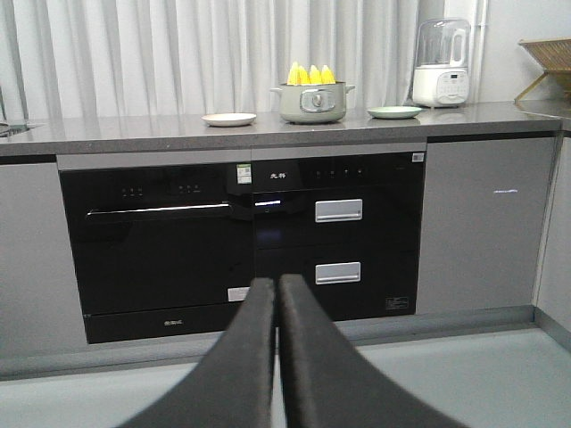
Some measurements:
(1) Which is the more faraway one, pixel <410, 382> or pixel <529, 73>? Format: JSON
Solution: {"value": "pixel <529, 73>"}
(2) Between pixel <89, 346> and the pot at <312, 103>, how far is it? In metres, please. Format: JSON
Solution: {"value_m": 1.16}
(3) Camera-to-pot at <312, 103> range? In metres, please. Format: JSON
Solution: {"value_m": 1.62}
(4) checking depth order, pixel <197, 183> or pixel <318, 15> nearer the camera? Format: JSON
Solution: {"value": "pixel <197, 183>"}
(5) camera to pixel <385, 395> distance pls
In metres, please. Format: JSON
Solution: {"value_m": 0.07}
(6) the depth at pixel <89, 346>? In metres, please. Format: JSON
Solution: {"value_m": 1.54}
